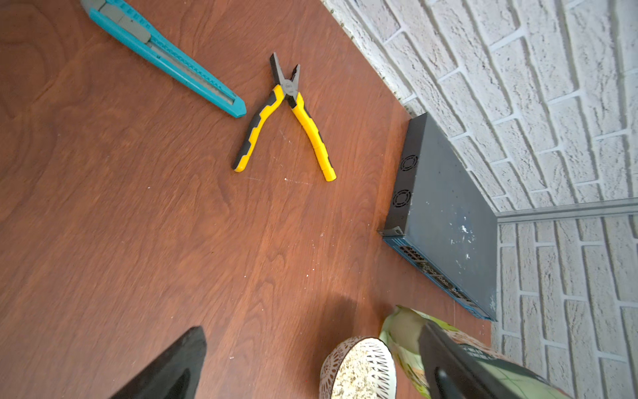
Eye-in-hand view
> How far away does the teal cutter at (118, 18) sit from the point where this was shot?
19.6 centimeters
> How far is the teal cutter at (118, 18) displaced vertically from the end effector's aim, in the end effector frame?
13.7 centimeters up
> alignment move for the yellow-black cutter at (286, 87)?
3.6 centimeters to the left, 8.5 centimeters up
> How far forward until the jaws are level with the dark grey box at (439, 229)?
31.5 centimeters
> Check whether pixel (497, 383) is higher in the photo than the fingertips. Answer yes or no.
no
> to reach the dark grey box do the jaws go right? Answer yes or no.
yes
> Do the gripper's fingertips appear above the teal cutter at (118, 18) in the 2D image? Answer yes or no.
no
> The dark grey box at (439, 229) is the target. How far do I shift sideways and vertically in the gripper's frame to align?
25.1 centimeters to the right, 15.2 centimeters down
